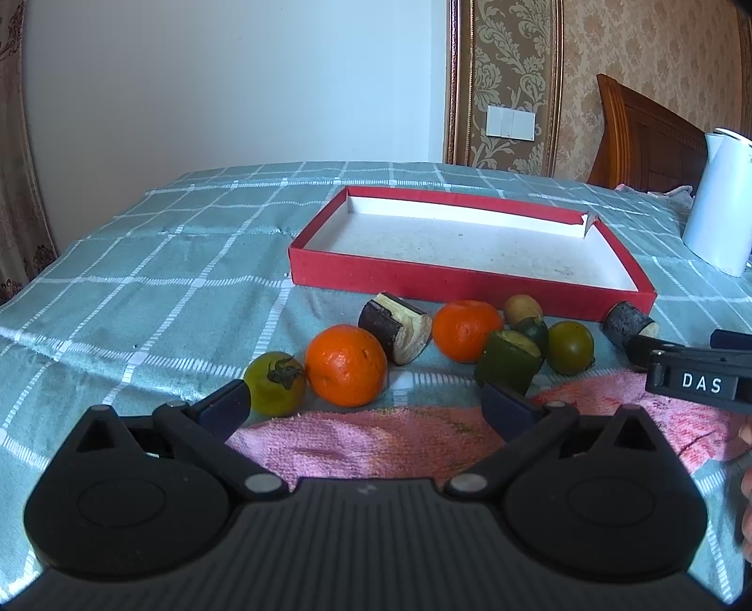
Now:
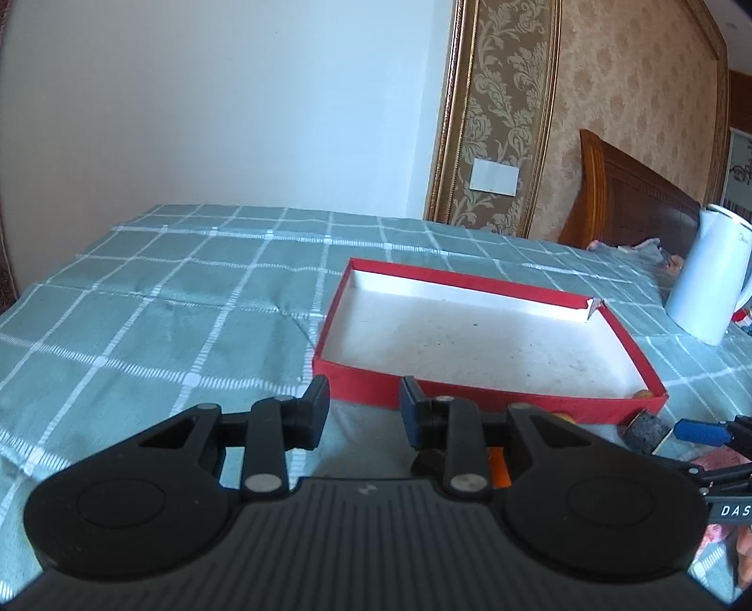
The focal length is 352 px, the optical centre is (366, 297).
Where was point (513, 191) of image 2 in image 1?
[531, 137]
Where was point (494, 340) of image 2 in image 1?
[477, 247]
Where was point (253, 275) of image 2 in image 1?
[264, 211]
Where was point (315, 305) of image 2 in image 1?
hidden
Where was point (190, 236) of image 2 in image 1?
[214, 190]
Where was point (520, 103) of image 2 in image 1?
[528, 50]
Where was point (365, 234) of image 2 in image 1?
[375, 175]
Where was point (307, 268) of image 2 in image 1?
[312, 202]
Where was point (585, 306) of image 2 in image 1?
[581, 221]
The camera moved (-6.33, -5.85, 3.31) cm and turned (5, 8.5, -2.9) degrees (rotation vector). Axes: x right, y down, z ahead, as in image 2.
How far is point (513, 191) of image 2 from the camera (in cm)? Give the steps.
Same point in image 1: (531, 137)
Lens distortion: too large to triangulate
Depth by eye ≈ 95.1 cm
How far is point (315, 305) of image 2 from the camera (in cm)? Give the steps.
Same point in image 1: hidden, so can't triangulate
Depth by eye ≈ 34.8 cm
